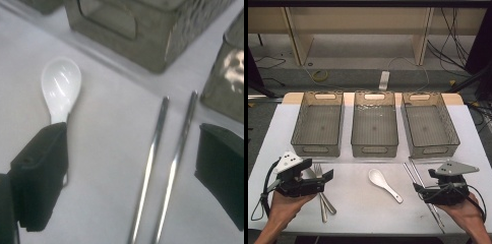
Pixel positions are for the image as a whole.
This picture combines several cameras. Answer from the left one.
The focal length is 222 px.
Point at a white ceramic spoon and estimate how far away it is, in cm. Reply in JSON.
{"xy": [61, 84], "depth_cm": 23.3}
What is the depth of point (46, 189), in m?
0.074
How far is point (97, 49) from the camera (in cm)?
28.0
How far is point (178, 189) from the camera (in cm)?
18.2
